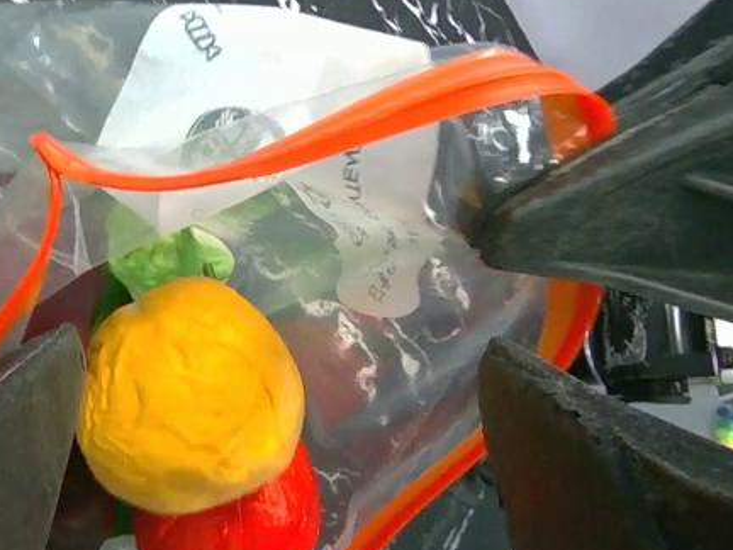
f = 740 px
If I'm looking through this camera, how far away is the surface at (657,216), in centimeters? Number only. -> 13.7
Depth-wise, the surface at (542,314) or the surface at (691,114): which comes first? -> surface at (691,114)
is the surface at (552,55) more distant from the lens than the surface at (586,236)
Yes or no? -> yes
